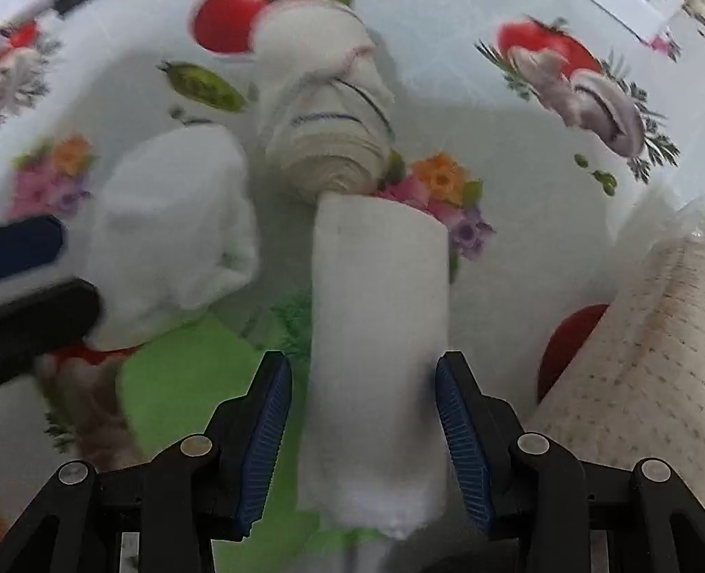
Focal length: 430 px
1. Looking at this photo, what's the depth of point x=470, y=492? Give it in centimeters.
8.0 centimeters
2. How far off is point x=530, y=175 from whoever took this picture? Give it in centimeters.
16.5 centimeters
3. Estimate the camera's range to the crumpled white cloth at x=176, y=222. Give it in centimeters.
11.0 centimeters
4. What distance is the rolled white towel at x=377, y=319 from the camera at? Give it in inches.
4.7 inches
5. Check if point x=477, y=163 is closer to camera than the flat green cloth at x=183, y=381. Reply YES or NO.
NO
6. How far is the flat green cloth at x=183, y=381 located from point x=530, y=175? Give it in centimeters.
15.8 centimeters
